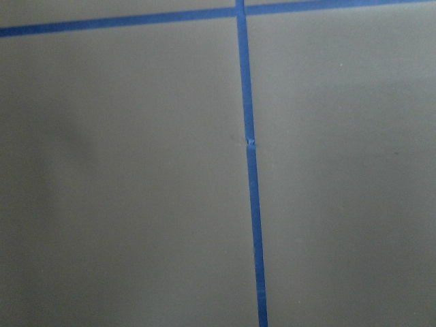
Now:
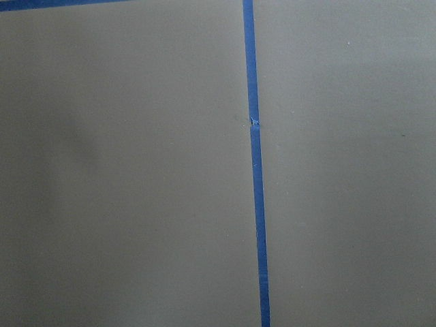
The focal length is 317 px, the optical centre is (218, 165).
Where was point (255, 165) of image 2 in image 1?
[251, 184]
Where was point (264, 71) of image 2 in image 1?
[259, 93]
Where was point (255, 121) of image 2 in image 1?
[250, 141]
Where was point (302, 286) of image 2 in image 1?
[299, 301]
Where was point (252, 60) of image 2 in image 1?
[247, 82]
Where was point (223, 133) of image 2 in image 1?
[220, 152]
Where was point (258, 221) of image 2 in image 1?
[255, 237]
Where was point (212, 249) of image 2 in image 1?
[210, 266]
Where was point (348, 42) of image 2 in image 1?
[341, 64]
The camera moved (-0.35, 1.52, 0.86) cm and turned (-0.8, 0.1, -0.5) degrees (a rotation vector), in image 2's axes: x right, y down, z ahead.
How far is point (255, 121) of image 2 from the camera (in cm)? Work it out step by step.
Same point in image 1: (250, 141)
Lens distortion: small
Corrected for the turn = (250, 141) rotated by (0.8, -0.1, 0.5) degrees = (250, 137)
Shift in y = 137 − 121 = 16 px
Pixels from centre = 137 − 165 = -28 px
Depth = (focal length × move down − pixels from centre × move ahead) / shift = (317 × 1.52 − (-28) × 0.86) / 16 = (481.84 − (-24.08)) / 16 = 505.92 / 16 = 31.6 cm
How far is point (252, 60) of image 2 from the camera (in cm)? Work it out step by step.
Same point in image 1: (247, 82)
Lens distortion: small
Corrected for the turn = (247, 82) rotated by (0.8, -0.1, 0.5) degrees = (247, 78)
Shift in y = 78 − 60 = 18 px
Pixels from centre = 78 − 165 = -87 px
Depth = (focal length × move down − pixels from centre × move ahead) / shift = (317 × 1.52 − (-87) × 0.86) / 18 = (481.84 − (-74.82)) / 18 = 556.66 / 18 = 30.9 cm
